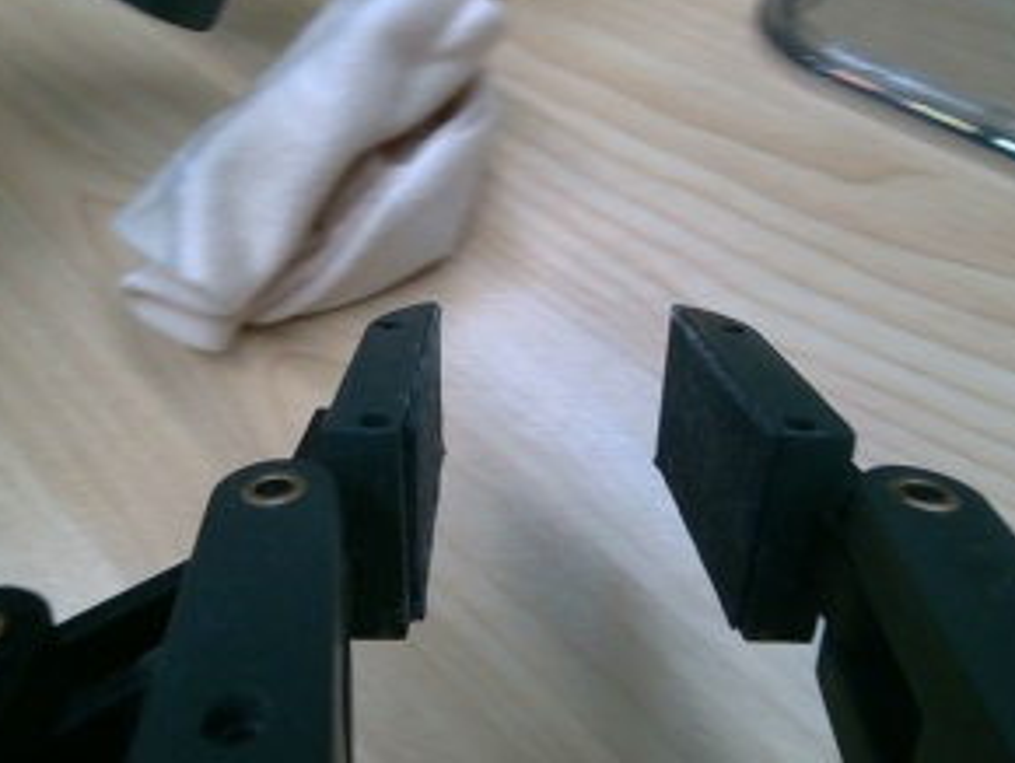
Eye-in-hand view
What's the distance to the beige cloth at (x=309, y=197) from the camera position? approximately 14.2 centimetres
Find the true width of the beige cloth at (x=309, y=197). approximately 4.7 centimetres
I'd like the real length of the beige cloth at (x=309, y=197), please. approximately 9.1 centimetres
